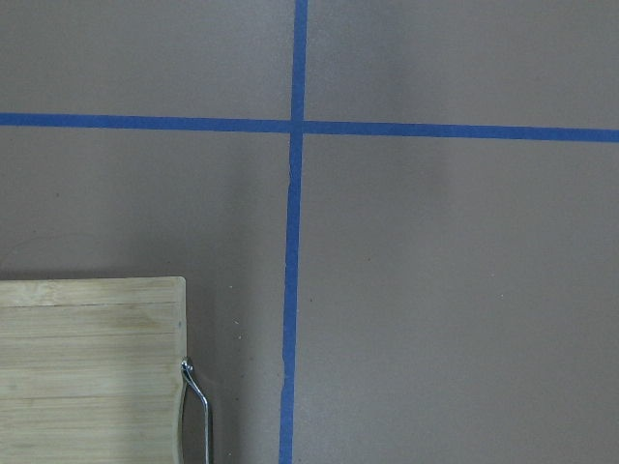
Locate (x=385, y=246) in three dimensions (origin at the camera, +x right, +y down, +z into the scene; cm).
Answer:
(6.1, 1.3, 35.9)

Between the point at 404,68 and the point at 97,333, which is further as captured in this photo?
the point at 404,68

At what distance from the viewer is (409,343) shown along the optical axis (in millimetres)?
356

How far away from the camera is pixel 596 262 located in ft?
1.181

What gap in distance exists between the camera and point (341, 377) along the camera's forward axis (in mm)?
355

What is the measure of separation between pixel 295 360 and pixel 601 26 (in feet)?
1.217

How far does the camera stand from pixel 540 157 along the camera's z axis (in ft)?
1.188

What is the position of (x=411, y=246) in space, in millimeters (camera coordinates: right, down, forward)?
(82, 13, 359)

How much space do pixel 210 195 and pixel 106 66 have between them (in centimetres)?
13.5

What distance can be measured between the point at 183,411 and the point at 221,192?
0.173 metres

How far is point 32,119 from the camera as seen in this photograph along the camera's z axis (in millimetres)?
358

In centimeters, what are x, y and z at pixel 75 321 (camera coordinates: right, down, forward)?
(-17.6, 6.9, 33.5)

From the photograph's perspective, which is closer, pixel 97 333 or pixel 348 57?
pixel 97 333

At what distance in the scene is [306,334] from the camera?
1.166ft

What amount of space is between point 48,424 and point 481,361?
33.6 cm

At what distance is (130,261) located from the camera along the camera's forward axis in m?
0.355

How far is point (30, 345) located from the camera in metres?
0.335

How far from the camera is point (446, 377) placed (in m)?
0.356

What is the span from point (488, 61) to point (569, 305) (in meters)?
0.209

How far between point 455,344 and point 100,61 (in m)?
0.366
